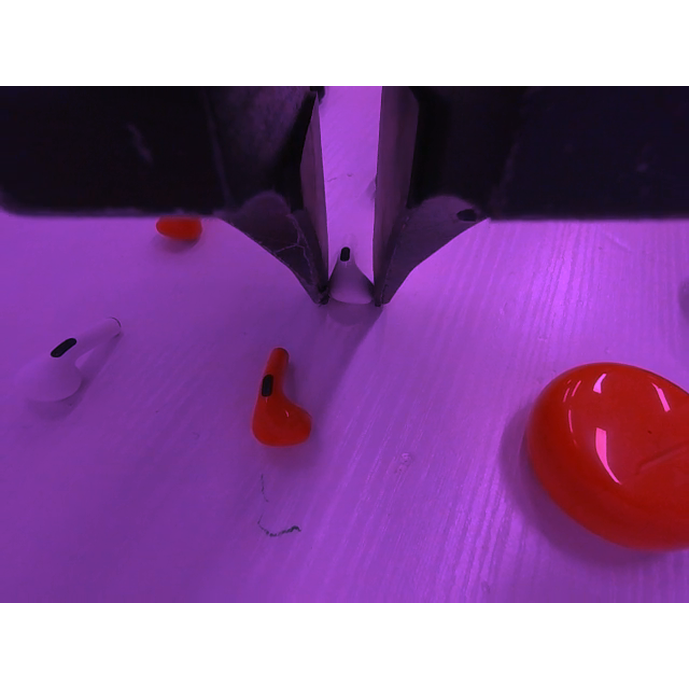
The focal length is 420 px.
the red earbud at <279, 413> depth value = 11.3 centimetres
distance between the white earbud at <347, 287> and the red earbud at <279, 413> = 5.4 centimetres
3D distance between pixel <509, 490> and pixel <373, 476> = 3.7 centimetres
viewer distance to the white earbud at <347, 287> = 14.6 centimetres
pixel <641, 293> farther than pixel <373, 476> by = 4.1 centimetres
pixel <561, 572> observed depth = 10.2 centimetres
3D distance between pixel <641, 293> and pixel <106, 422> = 18.8 centimetres
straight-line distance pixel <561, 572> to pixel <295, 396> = 8.3 centimetres
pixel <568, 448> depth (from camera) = 10.2 centimetres
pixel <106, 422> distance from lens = 12.0 centimetres
